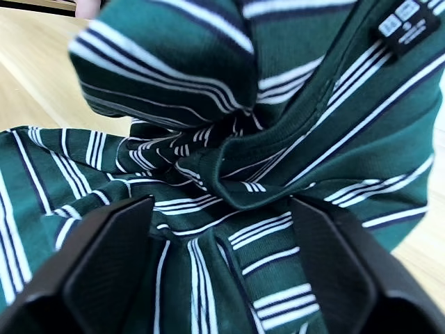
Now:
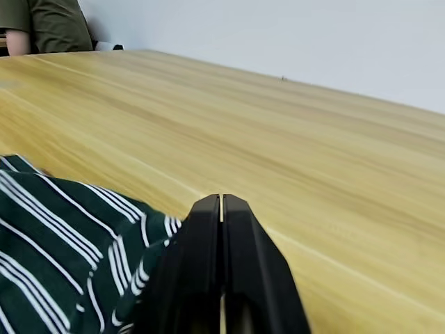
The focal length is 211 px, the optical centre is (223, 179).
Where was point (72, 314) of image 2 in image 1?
moved
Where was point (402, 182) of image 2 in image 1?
out of view
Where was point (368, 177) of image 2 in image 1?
out of view
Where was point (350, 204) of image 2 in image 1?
out of view
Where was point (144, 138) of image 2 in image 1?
hidden
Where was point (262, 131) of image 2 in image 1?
hidden
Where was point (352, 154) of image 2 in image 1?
out of view
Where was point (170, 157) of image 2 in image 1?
hidden
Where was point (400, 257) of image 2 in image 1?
out of view
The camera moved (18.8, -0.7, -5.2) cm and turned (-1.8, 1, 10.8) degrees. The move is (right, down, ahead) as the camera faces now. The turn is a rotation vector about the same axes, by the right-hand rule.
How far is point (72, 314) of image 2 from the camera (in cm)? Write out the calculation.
In image 1: it moved, so can't triangulate
Depth by eye ≈ 12.0 cm
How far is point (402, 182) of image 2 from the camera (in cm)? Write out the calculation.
In image 1: out of view, so can't triangulate
Depth by eye ≈ 27.8 cm
